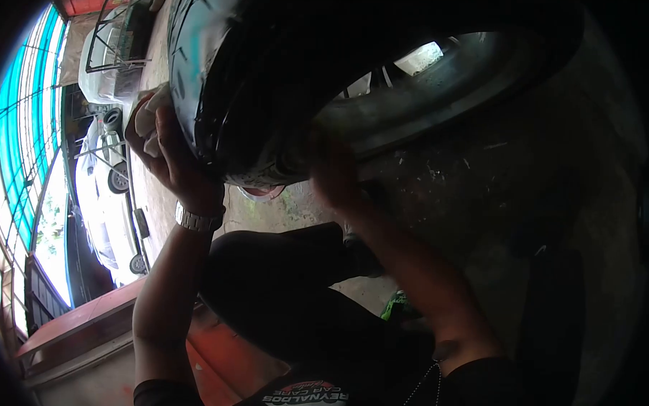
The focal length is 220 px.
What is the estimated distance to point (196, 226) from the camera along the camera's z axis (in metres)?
0.207

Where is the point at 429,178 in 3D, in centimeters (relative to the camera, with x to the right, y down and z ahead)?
(28.2, -6.8, 54.4)

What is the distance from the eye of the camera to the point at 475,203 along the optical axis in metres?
0.479

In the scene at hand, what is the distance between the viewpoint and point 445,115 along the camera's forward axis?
1.293 ft

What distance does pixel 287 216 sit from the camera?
862mm

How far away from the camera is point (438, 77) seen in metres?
0.357

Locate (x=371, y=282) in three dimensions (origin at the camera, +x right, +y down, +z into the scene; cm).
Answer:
(16.5, 27.6, 72.7)

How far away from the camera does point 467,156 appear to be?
1.545 feet

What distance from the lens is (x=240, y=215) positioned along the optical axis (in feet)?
3.429

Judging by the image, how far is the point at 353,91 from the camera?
16.75 inches

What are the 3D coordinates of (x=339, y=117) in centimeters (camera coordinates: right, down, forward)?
(2.2, -12.9, 31.7)

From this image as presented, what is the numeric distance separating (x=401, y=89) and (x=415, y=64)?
2.97 inches

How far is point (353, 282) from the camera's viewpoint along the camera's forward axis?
0.762 meters
